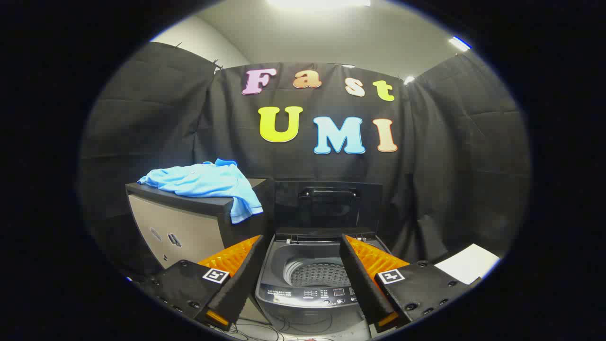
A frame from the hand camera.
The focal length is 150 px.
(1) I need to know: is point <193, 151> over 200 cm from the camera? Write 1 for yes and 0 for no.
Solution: 0
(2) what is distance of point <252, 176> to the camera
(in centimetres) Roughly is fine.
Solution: 103
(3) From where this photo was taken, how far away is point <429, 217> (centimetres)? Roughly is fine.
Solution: 79
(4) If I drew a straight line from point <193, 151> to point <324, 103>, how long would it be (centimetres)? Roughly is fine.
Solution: 105
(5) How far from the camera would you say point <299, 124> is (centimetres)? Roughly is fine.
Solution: 104
